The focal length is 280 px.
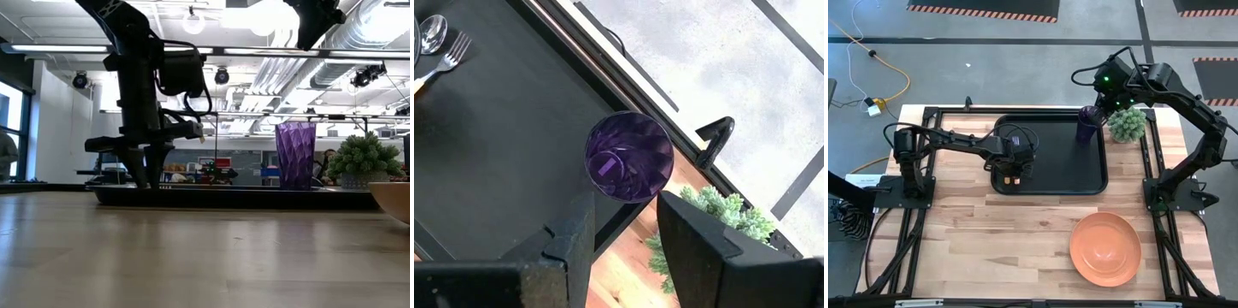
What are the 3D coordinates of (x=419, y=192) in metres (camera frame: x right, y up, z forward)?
(-0.280, -0.054, 0.371)

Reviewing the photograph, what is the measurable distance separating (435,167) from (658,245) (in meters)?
0.327

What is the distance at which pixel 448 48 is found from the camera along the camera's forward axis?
16.02 inches

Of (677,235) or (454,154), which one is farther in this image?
(454,154)

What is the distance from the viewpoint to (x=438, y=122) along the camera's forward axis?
0.389 m

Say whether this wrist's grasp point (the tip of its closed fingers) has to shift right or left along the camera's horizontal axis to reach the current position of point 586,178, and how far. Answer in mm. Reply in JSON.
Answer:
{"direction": "left", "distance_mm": 54}

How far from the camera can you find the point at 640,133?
1.010 ft

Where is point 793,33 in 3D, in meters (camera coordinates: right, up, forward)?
(0.971, 0.669, 1.589)

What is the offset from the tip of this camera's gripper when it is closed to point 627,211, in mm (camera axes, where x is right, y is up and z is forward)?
(7, -68, 307)

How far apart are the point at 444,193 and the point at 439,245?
0.234 ft

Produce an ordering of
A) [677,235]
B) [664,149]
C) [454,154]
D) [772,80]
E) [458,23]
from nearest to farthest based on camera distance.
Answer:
[677,235]
[664,149]
[454,154]
[458,23]
[772,80]

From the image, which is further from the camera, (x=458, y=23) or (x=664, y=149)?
(x=458, y=23)

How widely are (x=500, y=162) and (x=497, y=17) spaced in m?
0.232

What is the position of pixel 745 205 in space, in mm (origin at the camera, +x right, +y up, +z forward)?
(202, -83, 454)

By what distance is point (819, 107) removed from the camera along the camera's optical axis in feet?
5.058

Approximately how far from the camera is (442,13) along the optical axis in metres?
0.413

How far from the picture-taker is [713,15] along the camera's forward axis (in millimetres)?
1511

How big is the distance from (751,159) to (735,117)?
0.735 ft

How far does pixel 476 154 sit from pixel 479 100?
0.082 metres

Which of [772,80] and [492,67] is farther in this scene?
[772,80]

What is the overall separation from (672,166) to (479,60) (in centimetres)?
33.8

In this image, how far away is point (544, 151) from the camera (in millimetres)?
414

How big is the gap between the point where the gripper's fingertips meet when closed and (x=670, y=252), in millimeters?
26

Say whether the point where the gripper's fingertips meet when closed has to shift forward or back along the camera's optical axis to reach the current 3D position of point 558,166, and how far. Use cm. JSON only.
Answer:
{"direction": "forward", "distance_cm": 30.6}

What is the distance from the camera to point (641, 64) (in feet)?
4.531

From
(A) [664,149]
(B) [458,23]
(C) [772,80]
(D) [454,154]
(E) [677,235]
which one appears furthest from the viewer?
(C) [772,80]

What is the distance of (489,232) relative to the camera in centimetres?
38.2
